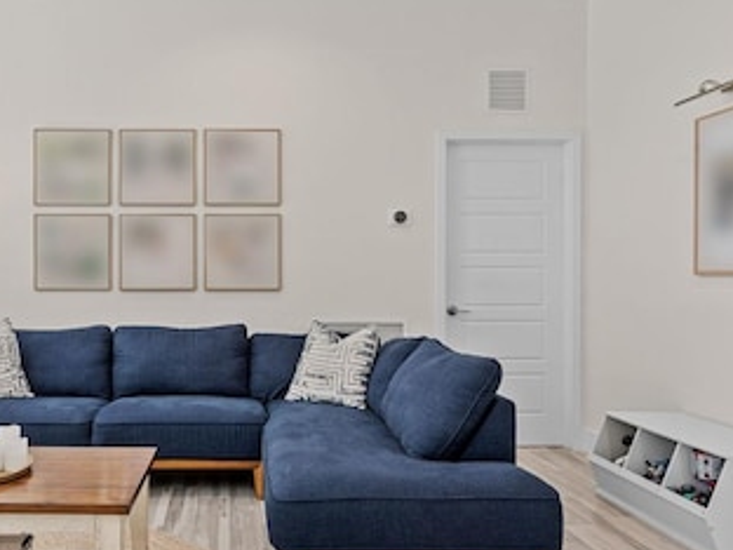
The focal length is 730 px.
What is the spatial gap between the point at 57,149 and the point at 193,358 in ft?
5.45

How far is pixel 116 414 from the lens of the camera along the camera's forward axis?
366 centimetres

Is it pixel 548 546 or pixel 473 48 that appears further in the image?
pixel 473 48

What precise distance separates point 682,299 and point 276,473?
2.54 m

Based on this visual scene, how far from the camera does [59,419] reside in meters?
3.55

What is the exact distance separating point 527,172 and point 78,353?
315 cm

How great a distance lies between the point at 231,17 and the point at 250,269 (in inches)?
65.0

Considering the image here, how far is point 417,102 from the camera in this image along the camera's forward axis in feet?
16.2

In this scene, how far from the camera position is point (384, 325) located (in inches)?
193

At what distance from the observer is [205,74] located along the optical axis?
15.4 ft

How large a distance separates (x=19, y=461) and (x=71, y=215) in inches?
101

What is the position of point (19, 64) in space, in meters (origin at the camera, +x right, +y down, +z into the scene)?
(-2.26, -1.38, 4.47)

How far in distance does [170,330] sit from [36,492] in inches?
90.0

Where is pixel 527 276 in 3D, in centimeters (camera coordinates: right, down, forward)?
(103, 1, 516)

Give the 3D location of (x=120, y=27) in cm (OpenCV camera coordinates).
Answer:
(-161, -163, 458)

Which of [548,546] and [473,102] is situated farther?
[473,102]

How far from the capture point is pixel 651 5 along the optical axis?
14.6ft

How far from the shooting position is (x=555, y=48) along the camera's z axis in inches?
201

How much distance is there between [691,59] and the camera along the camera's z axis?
13.6 ft

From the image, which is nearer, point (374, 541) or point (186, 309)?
point (374, 541)

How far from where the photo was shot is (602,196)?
5011 mm
